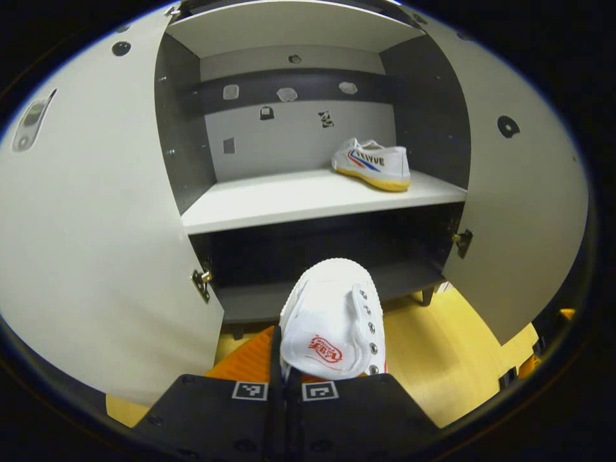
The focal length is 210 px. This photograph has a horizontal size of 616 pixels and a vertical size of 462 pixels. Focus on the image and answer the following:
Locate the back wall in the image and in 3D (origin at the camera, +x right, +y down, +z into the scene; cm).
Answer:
(297, 138), at (-2.0, -25.8, 45.7)

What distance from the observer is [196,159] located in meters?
0.339

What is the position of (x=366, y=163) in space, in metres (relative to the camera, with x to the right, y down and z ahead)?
(0.100, -0.127, 0.319)

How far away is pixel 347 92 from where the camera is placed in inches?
16.14

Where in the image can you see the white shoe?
(334, 319)

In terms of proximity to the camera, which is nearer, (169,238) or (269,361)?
(269,361)

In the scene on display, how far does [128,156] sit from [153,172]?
45 mm

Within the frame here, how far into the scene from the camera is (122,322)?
0.094 m

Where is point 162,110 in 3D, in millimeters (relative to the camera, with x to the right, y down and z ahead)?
(-205, -207, 193)

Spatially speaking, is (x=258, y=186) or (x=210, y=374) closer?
(x=210, y=374)

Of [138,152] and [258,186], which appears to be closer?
[138,152]

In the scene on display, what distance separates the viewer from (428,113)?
1.060 feet

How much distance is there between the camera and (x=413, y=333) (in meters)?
0.366

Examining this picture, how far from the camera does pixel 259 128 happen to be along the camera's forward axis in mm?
429

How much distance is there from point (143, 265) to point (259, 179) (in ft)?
1.129

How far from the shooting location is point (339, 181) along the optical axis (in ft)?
1.202

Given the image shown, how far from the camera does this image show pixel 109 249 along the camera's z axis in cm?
10.1

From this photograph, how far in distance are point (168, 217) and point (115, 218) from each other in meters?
0.087

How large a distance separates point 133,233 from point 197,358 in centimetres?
19.1
